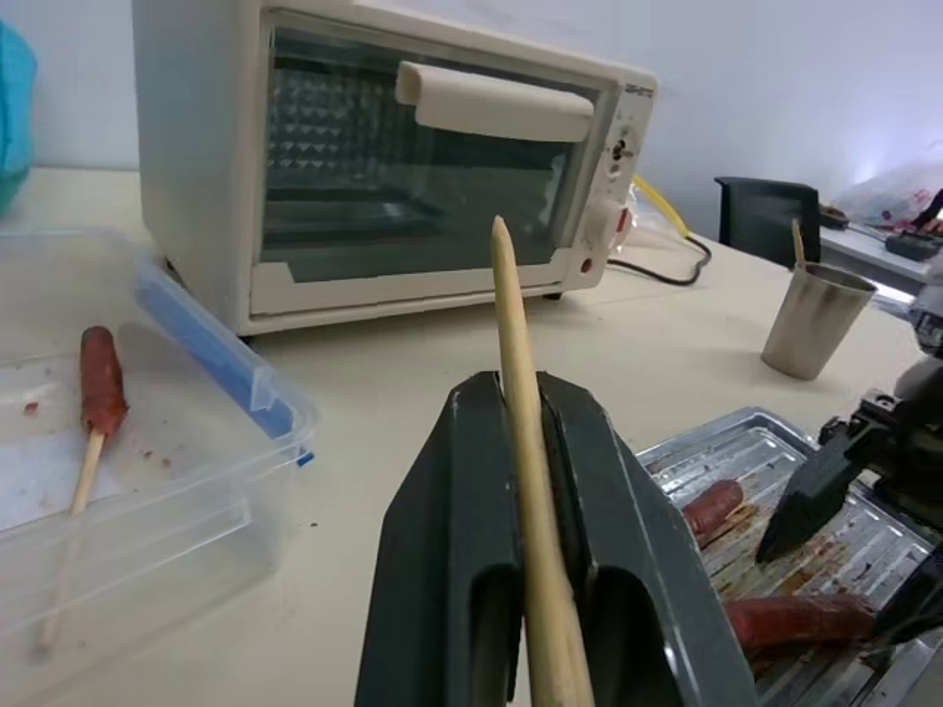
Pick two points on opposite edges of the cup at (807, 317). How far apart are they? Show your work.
Physical size ~ 5.6 cm
Edges: (782, 305), (844, 336)
Size in the image = sqrt((844 - 782)**2 + (336 - 305)**2) = 69 px
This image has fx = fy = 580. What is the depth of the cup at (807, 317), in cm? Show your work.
Depth = focal length * physical size / size in the image = 580 * 5.6 / 69 = 47.1 cm
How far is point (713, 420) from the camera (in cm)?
37.0
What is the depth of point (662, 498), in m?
0.068
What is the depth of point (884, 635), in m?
0.229
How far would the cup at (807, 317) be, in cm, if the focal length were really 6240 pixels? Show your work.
Depth = focal length * physical size / size in the image = 6240 * 5.6 / 69 = 506.4 cm
